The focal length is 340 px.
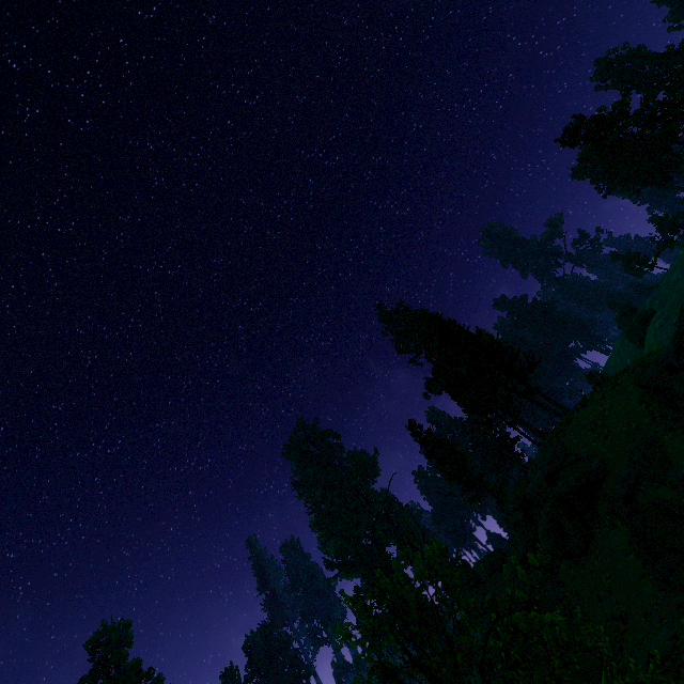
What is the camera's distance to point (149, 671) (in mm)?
69125

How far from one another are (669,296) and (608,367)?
73.4ft

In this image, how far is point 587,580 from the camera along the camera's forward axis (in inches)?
822

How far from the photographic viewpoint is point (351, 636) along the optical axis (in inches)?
284

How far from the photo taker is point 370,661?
934 centimetres

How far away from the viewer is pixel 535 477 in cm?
2412

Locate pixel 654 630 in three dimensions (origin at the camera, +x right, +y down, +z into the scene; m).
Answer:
(14.03, 12.93, 15.35)

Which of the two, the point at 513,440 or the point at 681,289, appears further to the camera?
the point at 681,289

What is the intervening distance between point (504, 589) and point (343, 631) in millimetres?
30399

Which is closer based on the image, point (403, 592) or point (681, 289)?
point (403, 592)

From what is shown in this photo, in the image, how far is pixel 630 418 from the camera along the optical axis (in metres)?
19.4

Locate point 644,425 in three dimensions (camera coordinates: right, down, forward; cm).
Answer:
(1636, 453, 1847)

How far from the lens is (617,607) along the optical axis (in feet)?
59.3

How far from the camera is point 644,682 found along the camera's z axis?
6.40 metres

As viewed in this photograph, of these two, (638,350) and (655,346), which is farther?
(638,350)

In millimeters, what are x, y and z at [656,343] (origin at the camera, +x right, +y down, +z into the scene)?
(46533, 237, 50562)

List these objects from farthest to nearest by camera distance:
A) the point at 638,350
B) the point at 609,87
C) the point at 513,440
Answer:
the point at 609,87 > the point at 638,350 > the point at 513,440

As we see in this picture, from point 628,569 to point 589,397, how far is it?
10.0 m

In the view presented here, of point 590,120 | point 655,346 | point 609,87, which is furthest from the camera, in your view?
point 609,87

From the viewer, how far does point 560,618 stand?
20.6ft

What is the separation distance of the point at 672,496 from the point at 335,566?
249 feet

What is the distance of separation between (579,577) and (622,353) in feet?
204

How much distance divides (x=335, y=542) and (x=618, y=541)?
222 ft
